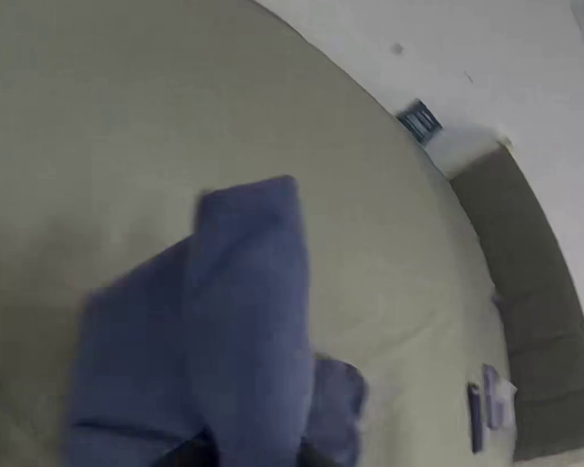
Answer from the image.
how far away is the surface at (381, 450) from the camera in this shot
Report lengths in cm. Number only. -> 29.3
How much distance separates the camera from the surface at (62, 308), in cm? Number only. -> 15.3
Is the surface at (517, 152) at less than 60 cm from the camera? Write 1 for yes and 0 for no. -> 0
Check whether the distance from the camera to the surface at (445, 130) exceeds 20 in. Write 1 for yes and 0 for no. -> 1
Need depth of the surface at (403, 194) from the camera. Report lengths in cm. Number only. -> 69.4
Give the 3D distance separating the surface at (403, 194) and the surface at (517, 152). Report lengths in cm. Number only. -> 99.8
